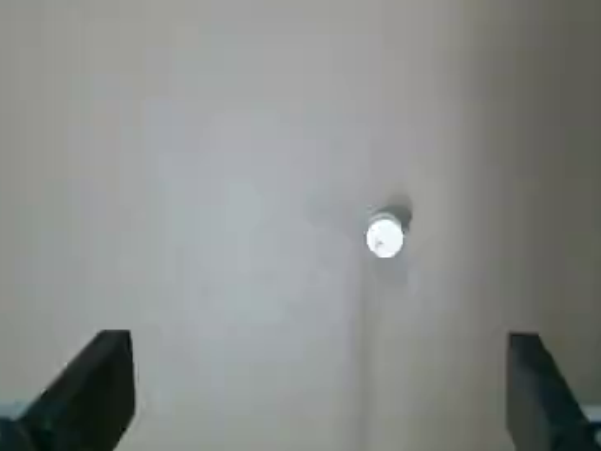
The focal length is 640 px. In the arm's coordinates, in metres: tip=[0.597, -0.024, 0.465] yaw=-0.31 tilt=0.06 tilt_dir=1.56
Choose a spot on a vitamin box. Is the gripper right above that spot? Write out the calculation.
Vitamin box: at (387, 235)
Going straight down, the gripper lands at: (366, 152)
Gap right in the image: about 0.020 m
Gap up in the image: about -0.070 m
Image right, in the arm's axes = (cos(yaw), sin(yaw)) = (cos(-0.31), sin(-0.31)) = (0.952, -0.305)
Image up, in the arm's axes = (-sin(yaw), cos(yaw)) = (0.305, 0.952)
Move = gap right * image right + gap up * image up = 0.020 * (0.952, -0.305) + (-0.070) * (0.305, 0.952) = (-0.002, -0.073) m
Target = tip + move = (0.597, -0.024) + (-0.002, -0.073) = (0.595, -0.097) m
Distance to move = sqrt((-0.002)^2 + (-0.073)^2) = 0.073 m
Lined up (within 0.02 m)? 0.073 >= 0.02, so no
